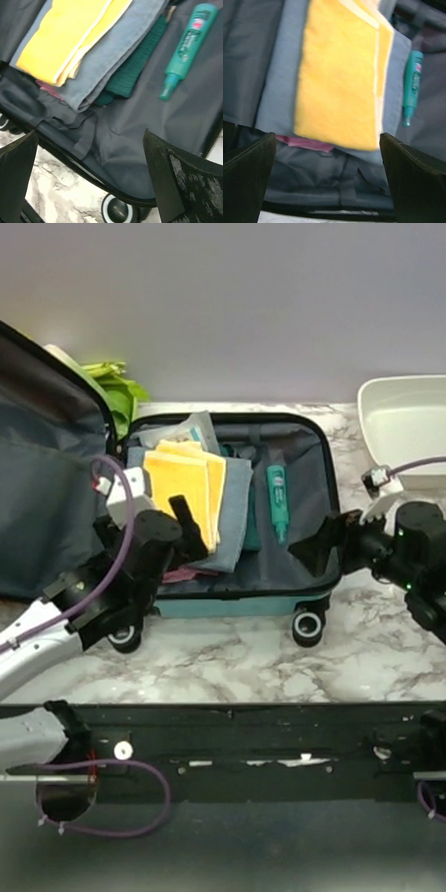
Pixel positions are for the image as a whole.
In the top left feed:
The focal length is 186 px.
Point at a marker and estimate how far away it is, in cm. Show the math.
Position in the image: (185, 45)
Edges: (177, 47), (195, 56)
Apparent size = sqrt((195 - 177)**2 + (56 - 47)**2) = 20 px
Actual size ~ 3.3 cm
Depth = focal length * actual size / apparent size = 186 * 3.3 / 20 = 30.7 cm
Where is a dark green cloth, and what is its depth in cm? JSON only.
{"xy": [133, 69], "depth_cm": 32.6}
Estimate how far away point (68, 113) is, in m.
0.380
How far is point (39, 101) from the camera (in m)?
0.417
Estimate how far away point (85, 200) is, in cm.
33.7
